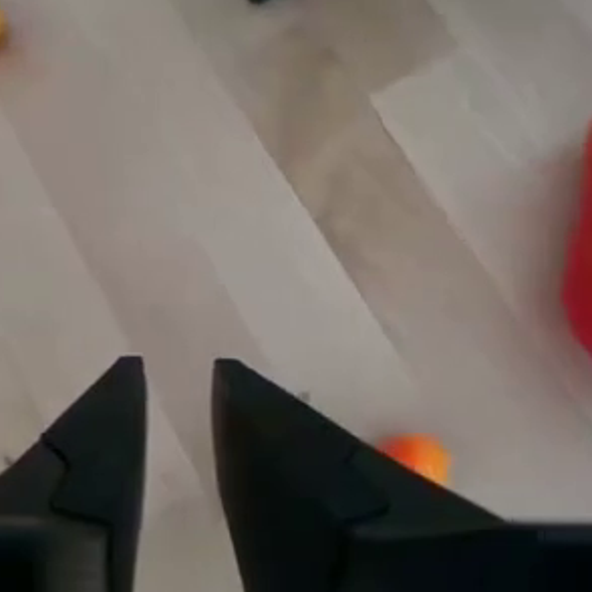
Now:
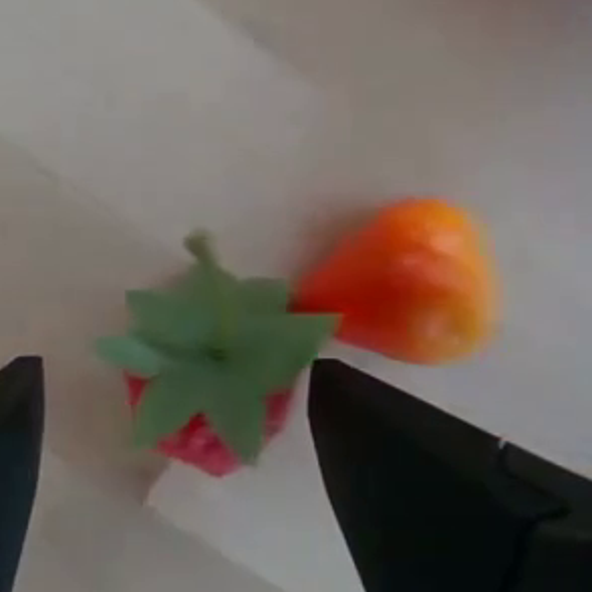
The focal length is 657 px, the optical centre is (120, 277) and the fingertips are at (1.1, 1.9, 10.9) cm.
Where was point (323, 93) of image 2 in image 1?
[412, 378]
